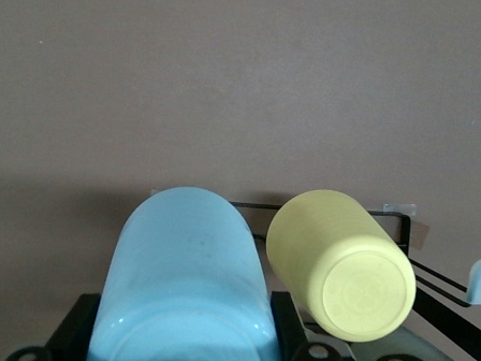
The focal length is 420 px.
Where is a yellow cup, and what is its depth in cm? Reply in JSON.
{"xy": [339, 263], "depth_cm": 21.7}
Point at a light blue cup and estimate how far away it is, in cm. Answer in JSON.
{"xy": [184, 335], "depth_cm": 11.3}
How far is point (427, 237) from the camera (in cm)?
38.4
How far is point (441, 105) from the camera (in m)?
0.378
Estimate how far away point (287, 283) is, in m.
0.258
